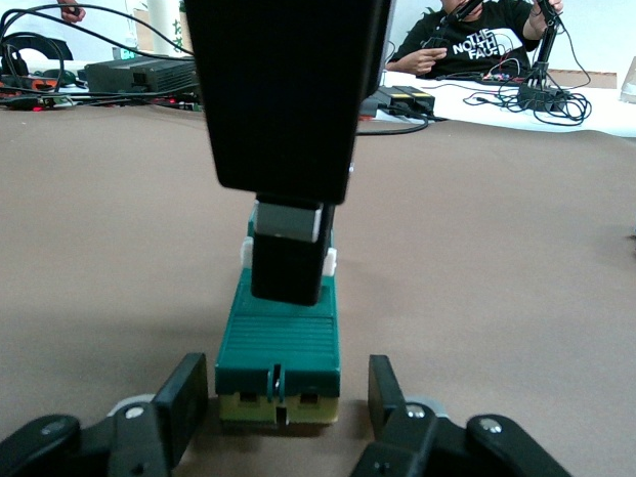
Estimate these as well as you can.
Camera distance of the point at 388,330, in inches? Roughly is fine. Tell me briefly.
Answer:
Somewhere near 8 inches.
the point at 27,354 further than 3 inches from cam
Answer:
yes
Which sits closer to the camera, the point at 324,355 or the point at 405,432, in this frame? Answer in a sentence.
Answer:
It looks like the point at 405,432 is nearer.
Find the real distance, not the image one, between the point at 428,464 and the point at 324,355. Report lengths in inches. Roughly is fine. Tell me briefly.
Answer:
Somewhere around 2 inches.
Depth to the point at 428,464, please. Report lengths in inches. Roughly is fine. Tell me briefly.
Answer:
Approximately 4 inches.
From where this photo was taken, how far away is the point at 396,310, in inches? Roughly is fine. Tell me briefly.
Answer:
8 inches.
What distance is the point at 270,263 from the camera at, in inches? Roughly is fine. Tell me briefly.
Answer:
Approximately 6 inches.
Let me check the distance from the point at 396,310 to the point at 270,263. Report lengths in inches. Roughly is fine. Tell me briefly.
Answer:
Looks like 4 inches.
